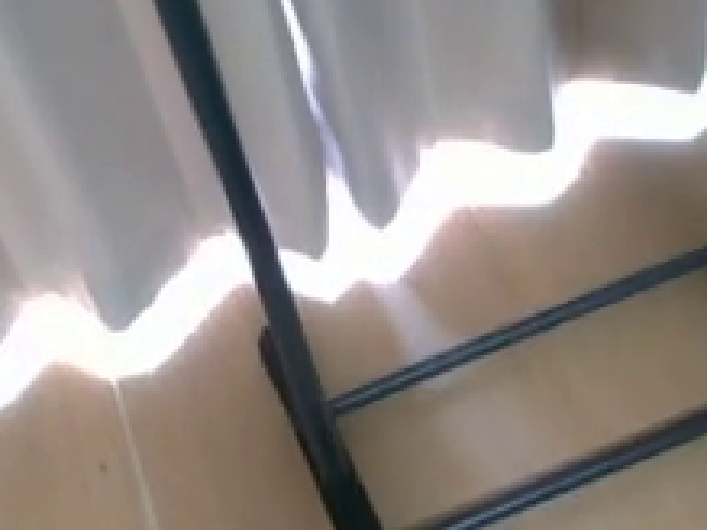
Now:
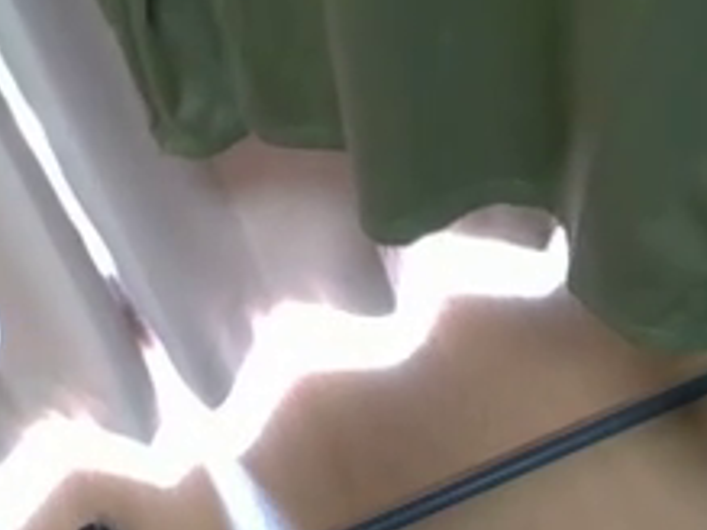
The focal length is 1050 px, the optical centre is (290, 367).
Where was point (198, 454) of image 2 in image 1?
[362, 270]
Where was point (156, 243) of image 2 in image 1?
[357, 47]
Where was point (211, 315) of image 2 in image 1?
[388, 132]
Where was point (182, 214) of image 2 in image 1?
[385, 13]
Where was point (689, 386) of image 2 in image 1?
out of view
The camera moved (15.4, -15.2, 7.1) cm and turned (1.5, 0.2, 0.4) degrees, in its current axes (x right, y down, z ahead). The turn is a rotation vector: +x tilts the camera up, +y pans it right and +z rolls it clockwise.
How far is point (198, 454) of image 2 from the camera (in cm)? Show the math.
Match in image 1: (362, 270)
Lens distortion: small
Corrected for the turn = (362, 270) rotated by (-1.5, -0.2, -0.4) degrees = (358, 297)
Disparity in x = 358 - 198 = 160 px
Pixels from centre = 358 - 290 = 68 px
Depth = (focal length · move right - pixels from centre · move ahead) / disparity = (1050 · 15.4 - 68 · 7.1) / 160 = (16170 - 482.8) / 160 = 15687.2 / 160 = 98.0 cm
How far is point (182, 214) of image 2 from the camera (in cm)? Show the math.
Match in image 1: (385, 13)
Lens distortion: small
Corrected for the turn = (385, 13) rotated by (-1.5, -0.2, -0.4) degrees = (378, 43)
Disparity in x = 378 - 182 = 196 px
Pixels from centre = 378 - 290 = 88 px
Depth = (focal length · move right - pixels from centre · move ahead) / disparity = (1050 · 15.4 - 88 · 7.1) / 196 = (16170 - 624.8) / 196 = 15545.2 / 196 = 79.3 cm
